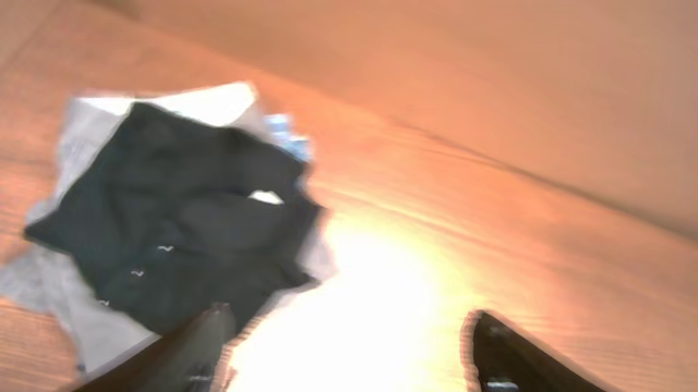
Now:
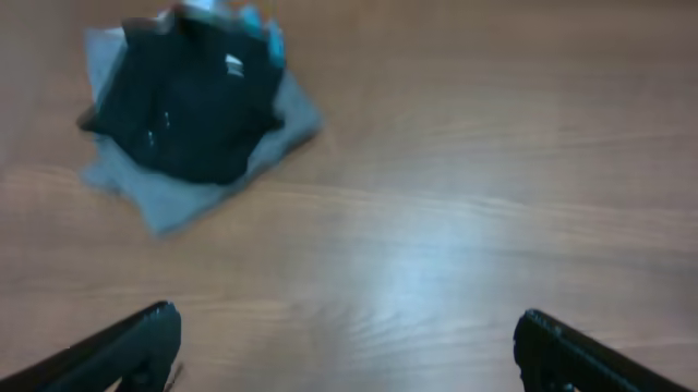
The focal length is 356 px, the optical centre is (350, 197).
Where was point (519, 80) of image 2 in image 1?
[517, 261]
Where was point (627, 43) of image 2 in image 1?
[599, 246]
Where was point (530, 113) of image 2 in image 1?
[523, 300]
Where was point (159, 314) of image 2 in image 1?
on the gripper
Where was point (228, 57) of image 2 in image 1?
[260, 194]
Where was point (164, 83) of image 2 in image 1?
[177, 211]
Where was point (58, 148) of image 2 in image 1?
out of view
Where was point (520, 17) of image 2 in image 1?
[523, 197]
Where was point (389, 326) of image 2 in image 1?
out of view
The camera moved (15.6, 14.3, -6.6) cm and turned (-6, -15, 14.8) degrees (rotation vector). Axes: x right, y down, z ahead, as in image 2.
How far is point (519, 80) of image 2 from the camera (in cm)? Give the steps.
In image 1: (517, 261)
Lens distortion: small
Without the rotation = (517, 261) rotated by (6, 15, -14.8) degrees = (656, 166)
Disparity in x = 656 − 519 = 137 px
Pixels from centre = 656 − 350 = 306 px
Depth = (focal length × move right − pixels from centre × move ahead) ÷ disparity = (356 × 15.6 − 306 × (-6.6)) ÷ 137 = (5553.6 − (-2019.6)) ÷ 137 = 7573.2 ÷ 137 = 55.3 cm
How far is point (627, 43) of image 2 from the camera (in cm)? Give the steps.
In image 1: (599, 246)
Lens distortion: small
Without the rotation = (599, 246) rotated by (6, 15, -14.8) degrees = (774, 120)
Disparity in x = 774 − 627 = 147 px
Pixels from centre = 774 − 350 = 424 px
Depth = (focal length × move right − pixels from centre × move ahead) ÷ disparity = (356 × 15.6 − 424 × (-6.6)) ÷ 147 = (5553.6 − (-2798.4)) ÷ 147 = 8352 ÷ 147 = 56.8 cm
